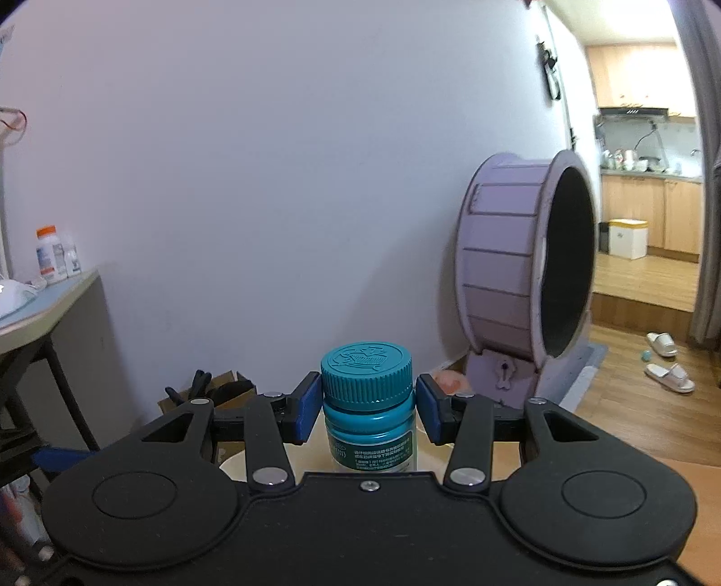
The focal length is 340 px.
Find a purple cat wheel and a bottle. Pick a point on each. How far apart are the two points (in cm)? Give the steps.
Purple cat wheel: at (527, 224), depth ~ 84.0 cm
Bottle: at (369, 399), depth ~ 12.2 cm
Difference in the image plane ~ 49.7 cm
Depth difference = 84.0 - 12.2 = 71.8 cm
Straight-line distance = sqrt(difference in the image plane**2 + depth difference**2) = sqrt(49.7**2 + 71.8**2) = 87.3 cm
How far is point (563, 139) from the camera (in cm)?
176.2
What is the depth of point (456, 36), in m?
1.014
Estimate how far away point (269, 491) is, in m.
0.051
